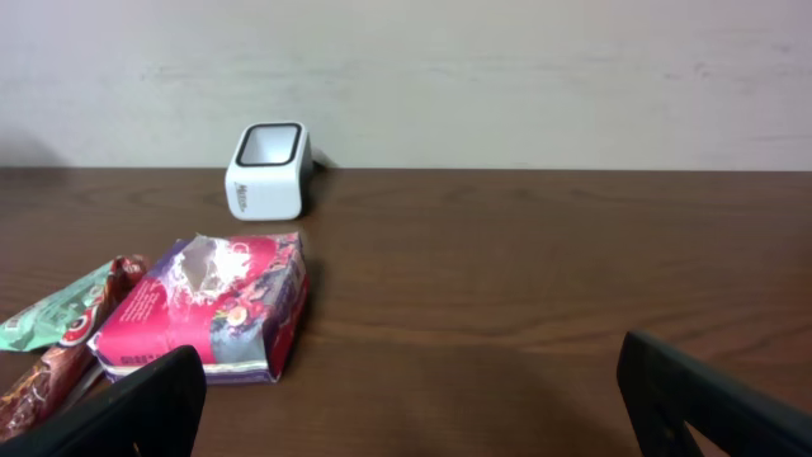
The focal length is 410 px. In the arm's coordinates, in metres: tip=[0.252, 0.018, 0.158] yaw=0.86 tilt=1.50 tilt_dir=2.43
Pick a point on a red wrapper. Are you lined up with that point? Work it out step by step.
Red wrapper: pixel (32, 400)
Where the gripper would land if lowered vertically: below the image
Gap right in the image ≈ -0.243 m
Gap up in the image ≈ 0.109 m
Image right, in the arm's axes = (cos(yaw), sin(yaw)) = (cos(0.86), sin(0.86)) = (0.652, 0.758)
Image up, in the arm's axes = (-sin(yaw), cos(yaw)) = (-0.758, 0.652)
Move = gap right × image right + gap up × image up = -0.243 × (0.652, 0.758) + 0.109 × (-0.758, 0.652) = (-0.241, -0.113) m
New position = tip + move = (0.252, 0.018) + (-0.241, -0.113) = (0.011, -0.095) m
Length of the move = √((-0.241)² + (-0.113)²) = 0.266 m
Lined up (within 0.02 m)? 0.266 ≥ 0.02, so no
